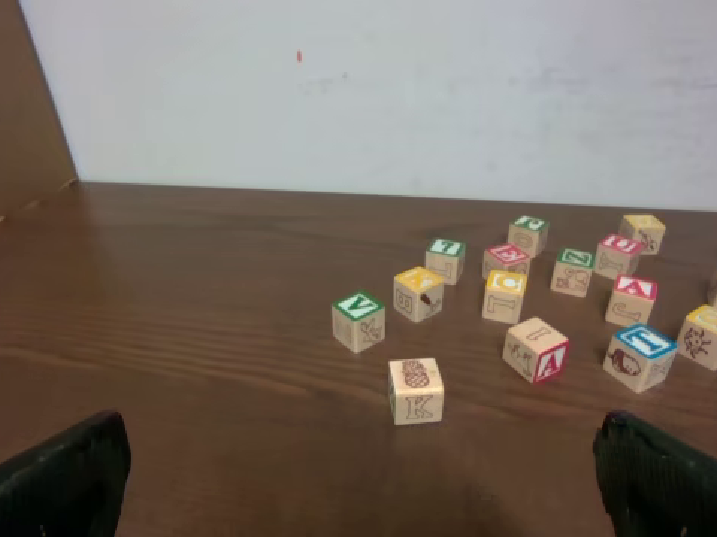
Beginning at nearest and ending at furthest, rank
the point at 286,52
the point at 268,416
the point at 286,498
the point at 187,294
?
the point at 286,498
the point at 268,416
the point at 187,294
the point at 286,52

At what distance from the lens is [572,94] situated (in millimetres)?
532

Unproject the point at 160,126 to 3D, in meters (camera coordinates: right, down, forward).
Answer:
(-0.262, -0.189, 0.639)

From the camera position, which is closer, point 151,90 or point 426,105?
point 426,105

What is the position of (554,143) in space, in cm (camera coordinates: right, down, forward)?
(22.8, -14.5, 56.2)

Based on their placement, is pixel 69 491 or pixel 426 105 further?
pixel 426 105

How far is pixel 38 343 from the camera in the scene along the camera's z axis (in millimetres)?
386

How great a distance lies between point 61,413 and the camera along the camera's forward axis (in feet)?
1.057

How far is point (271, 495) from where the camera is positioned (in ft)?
0.882

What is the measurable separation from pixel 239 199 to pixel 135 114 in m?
0.181

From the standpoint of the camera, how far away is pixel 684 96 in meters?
0.513

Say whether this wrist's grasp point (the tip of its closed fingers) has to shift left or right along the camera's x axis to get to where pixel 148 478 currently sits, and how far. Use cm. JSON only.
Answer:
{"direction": "left", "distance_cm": 12.1}

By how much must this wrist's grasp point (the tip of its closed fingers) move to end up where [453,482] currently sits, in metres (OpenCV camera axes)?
(0.055, 0.087, 0.178)

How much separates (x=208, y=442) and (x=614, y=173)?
524mm

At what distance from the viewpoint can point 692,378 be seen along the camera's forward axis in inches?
13.24

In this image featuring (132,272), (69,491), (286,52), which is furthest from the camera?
(286,52)

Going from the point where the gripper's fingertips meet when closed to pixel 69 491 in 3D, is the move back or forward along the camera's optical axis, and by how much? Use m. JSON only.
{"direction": "back", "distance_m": 0.018}

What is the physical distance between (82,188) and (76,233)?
0.152 meters

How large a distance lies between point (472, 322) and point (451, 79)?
29.9 centimetres

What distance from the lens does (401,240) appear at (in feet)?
1.708

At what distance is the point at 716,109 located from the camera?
51.4cm

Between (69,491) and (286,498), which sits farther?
(286,498)

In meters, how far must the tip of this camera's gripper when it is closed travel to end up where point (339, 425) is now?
0.225

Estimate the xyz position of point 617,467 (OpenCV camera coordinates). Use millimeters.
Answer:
(47, 37, 88)

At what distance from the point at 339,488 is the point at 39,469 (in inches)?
8.85

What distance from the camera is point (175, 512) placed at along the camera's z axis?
0.858ft

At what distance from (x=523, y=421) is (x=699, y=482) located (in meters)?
0.257
